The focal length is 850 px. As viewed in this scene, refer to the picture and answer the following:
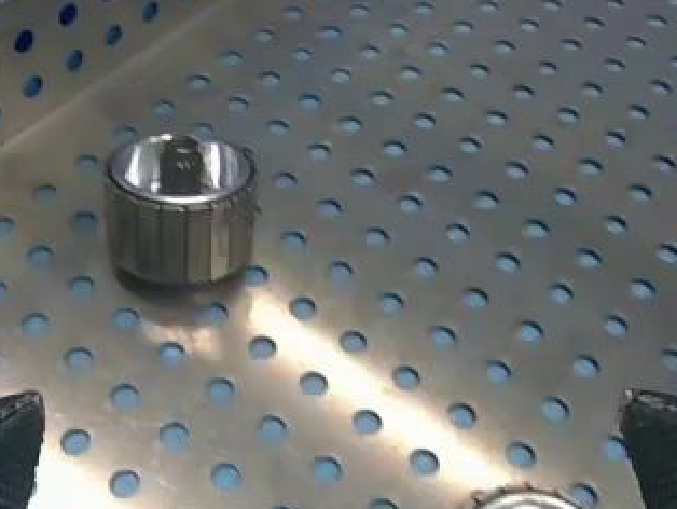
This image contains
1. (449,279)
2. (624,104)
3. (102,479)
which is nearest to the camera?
(102,479)

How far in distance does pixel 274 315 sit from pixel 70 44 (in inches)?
3.94

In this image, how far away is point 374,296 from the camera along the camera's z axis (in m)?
0.226

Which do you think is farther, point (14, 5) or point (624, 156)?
point (624, 156)

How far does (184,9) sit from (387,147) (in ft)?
0.269

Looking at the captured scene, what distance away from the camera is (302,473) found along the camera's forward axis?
0.191m

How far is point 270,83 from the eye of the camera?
27.5 cm

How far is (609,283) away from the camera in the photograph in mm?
239

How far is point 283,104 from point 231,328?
85 mm

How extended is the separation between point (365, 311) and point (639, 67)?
14.4 centimetres

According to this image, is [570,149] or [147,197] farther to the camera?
[570,149]

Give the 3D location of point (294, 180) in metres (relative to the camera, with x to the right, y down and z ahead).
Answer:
(-0.013, -0.021, 0.249)

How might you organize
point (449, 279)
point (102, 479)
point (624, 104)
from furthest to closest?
point (624, 104), point (449, 279), point (102, 479)

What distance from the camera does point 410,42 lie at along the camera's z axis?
29.6 centimetres

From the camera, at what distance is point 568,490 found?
0.199 metres

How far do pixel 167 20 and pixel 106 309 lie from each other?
0.360 feet

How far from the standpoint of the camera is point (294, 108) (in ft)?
0.875

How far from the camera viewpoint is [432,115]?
273 mm

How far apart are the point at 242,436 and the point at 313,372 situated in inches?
0.99

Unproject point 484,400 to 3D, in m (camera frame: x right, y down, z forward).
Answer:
(0.035, 0.036, 0.211)

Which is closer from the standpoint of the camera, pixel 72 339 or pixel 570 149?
pixel 72 339

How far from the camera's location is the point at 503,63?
294 mm

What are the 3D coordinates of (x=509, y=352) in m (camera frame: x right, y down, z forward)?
(0.043, 0.025, 0.220)
